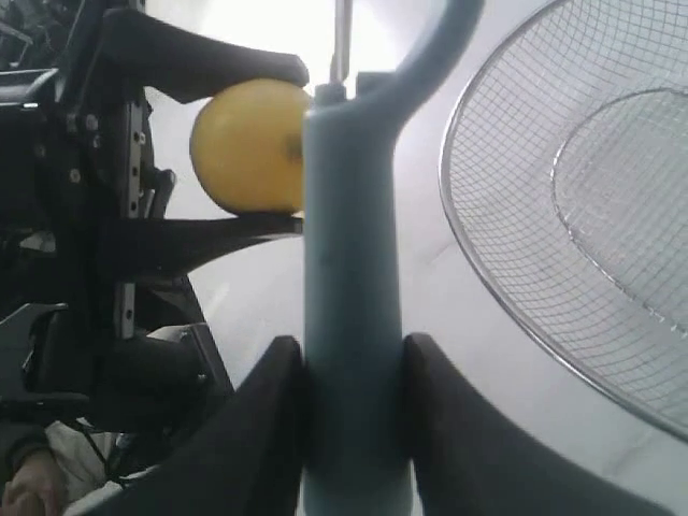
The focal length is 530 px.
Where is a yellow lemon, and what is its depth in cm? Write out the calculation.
Pixel: (247, 160)
Edge pixels: (244, 211), (253, 80)
Size in the image = sqrt((253 - 244)^2 + (211 - 80)^2) = 131 px
Real size ≈ 5.0 cm
Depth = focal length * real size / size in the image = 530 * 5.0 / 131 = 20.2 cm
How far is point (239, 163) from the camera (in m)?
0.193
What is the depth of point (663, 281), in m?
0.289
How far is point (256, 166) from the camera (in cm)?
19.3
